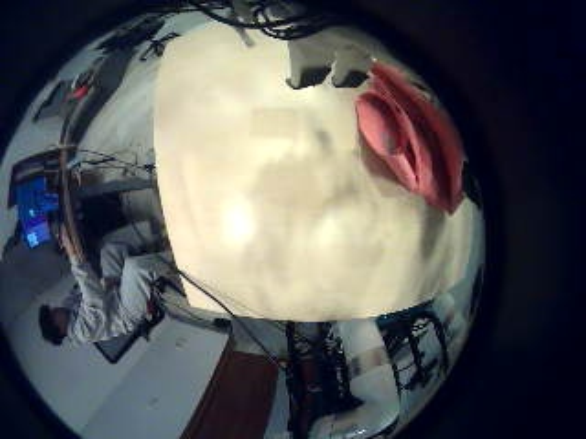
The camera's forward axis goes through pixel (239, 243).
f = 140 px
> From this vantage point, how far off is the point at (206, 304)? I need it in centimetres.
Its depth is about 30.8 centimetres.
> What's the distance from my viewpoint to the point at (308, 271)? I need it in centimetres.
That's 21.0 centimetres.
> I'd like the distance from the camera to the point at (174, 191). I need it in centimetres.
That's 22.5 centimetres.
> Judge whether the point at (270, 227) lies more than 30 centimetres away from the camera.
no
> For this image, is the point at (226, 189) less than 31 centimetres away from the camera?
yes
